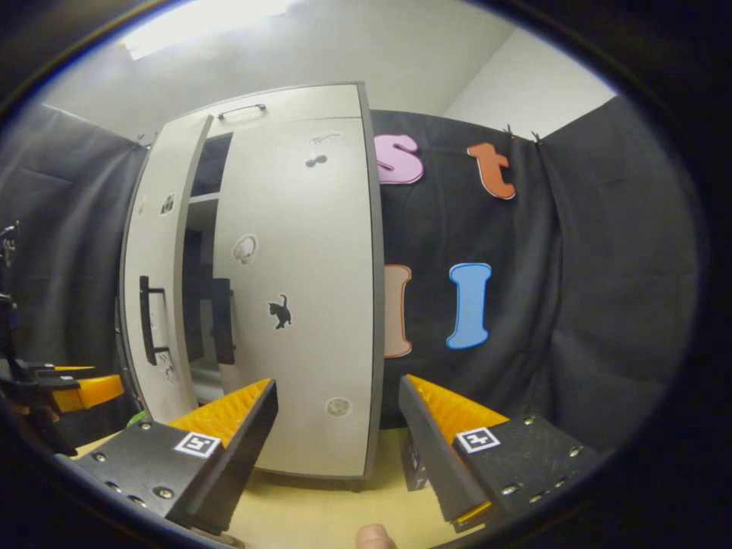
The cabinet located at (296, 103) is how far from the point at (364, 219)? I need it in inches. Just the number.
Answer: 12.5
Please report the distance between the lens and the point at (319, 371). I need it in inches. Just the number.
Answer: 13.7
Guess how far the point at (364, 219) is from the lens. I need it in inches. Just the number.
Answer: 14.0
Check whether the distance from the camera to the cabinet located at (296, 103) is below 9 inches.
Answer: Nope
How much farther into the scene does the point at (483, 401) lie than the point at (261, 227)? I need it in inches. Just the number.
Answer: 13.8
Along the viewing direction, how far away is the point at (487, 333)? I need it in inches. Just the number.
Answer: 27.9
